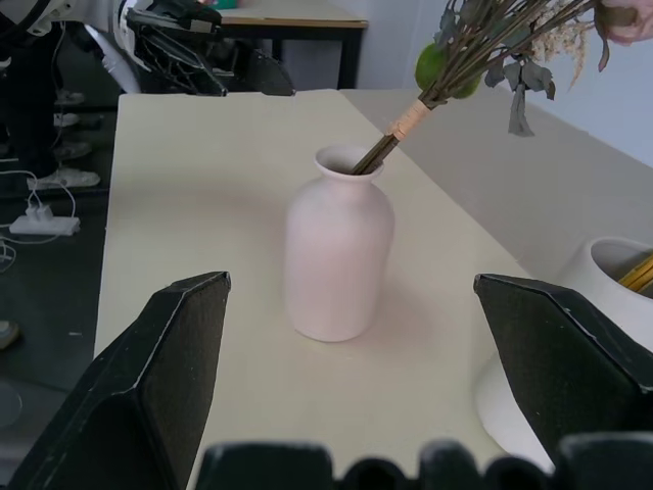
Q: Need depth of the spot at pixel (363, 348) from the camera.
A: around 12.8in
Q: Need depth of the spot at pixel (571, 406) from the camera.
A: around 2.7in
Q: Need depth of the spot at pixel (340, 209) from the camera.
A: around 10.1in
Q: Need depth of the spot at pixel (529, 321) from the camera.
A: around 3.2in
